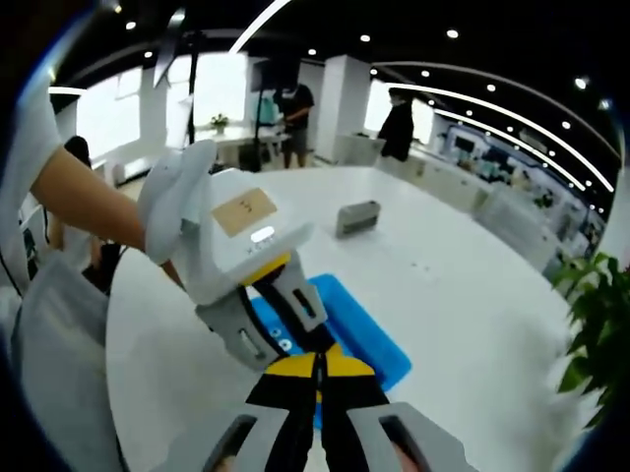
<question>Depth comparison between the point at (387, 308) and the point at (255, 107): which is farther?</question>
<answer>The point at (255, 107) is further away.</answer>
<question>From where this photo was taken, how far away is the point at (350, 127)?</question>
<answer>Approximately 3.66m.</answer>
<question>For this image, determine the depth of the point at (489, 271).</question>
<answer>About 0.43m from the camera.</answer>
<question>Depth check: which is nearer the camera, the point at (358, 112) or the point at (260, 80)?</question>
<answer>It looks like the point at (260, 80) is nearer.</answer>
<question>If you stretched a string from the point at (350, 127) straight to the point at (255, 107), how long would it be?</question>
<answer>Around 2.75m.</answer>
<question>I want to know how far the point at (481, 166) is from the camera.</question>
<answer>Around 3.51m.</answer>
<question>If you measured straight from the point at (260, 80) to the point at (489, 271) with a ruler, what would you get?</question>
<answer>The distance is about 1.95m.</answer>
